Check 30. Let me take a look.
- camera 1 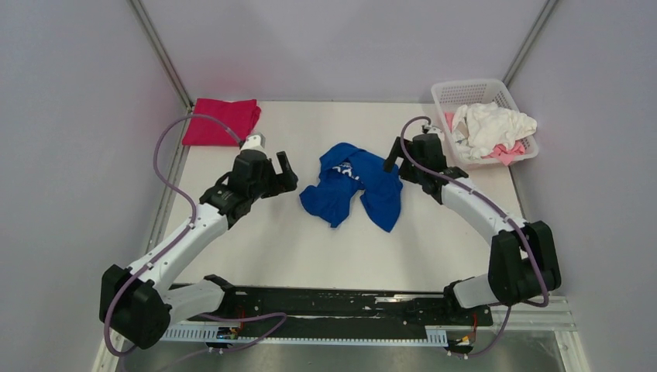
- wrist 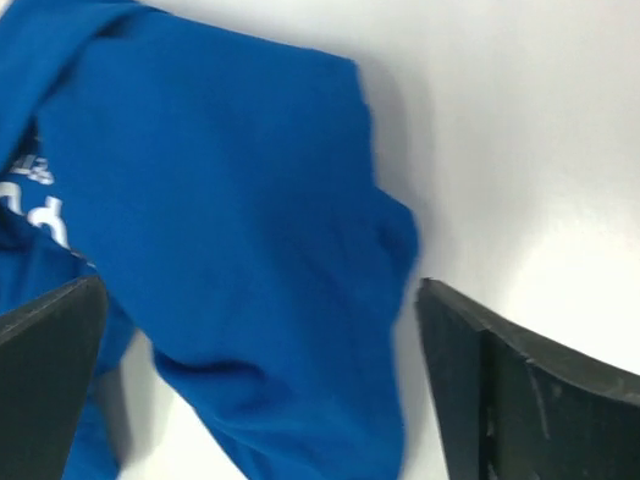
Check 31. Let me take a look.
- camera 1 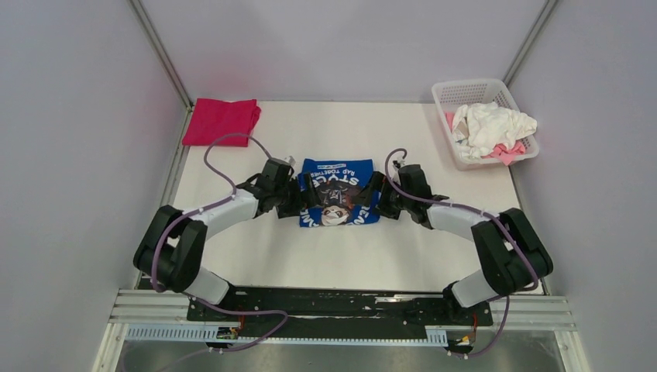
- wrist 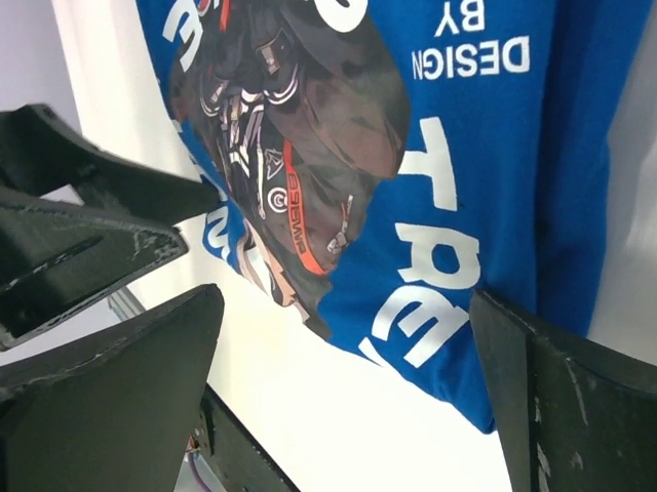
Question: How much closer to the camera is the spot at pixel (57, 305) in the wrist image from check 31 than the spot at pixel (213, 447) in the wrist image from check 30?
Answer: 0.076 meters

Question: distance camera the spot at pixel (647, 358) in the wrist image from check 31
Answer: 0.116 meters

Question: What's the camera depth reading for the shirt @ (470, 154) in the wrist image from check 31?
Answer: 0.113 meters

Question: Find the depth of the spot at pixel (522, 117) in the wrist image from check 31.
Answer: 0.099 meters

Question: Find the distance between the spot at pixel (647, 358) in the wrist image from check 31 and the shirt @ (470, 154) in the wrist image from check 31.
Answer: 0.077 meters

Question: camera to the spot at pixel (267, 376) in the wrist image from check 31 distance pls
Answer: 0.333 meters

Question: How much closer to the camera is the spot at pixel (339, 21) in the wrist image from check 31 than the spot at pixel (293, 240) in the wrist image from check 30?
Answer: 0.078 meters

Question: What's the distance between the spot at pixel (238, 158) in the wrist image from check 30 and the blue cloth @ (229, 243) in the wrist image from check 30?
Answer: 0.036 meters

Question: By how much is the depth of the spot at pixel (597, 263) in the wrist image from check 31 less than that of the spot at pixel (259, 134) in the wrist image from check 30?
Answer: 0.106 meters

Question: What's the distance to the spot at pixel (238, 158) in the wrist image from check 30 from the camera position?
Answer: 0.217 meters

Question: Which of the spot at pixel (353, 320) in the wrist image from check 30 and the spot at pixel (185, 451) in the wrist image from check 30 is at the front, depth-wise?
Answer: the spot at pixel (353, 320) in the wrist image from check 30

